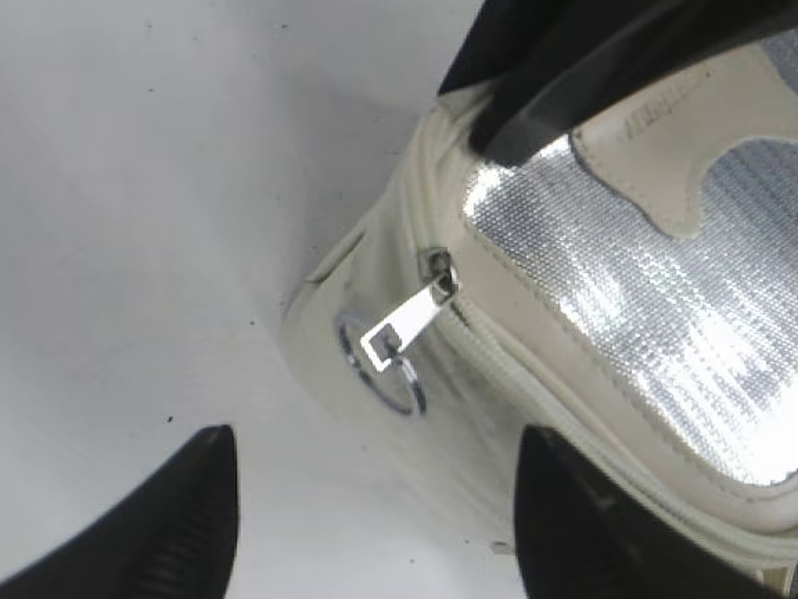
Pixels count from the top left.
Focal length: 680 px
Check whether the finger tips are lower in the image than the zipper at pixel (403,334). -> Yes.
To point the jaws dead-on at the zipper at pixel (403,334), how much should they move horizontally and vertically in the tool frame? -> Aiming the tool tip at the zipper at pixel (403,334) without moving forward requires 0.6 centimeters to the right and 1.2 centimeters up.
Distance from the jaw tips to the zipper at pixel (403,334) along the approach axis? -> The remaining forward travel before the fingers are even with the zipper at pixel (403,334) is 4.0 centimeters.
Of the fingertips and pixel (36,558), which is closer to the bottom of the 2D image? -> Pixel (36,558) is closer to the bottom edge than the fingertips.
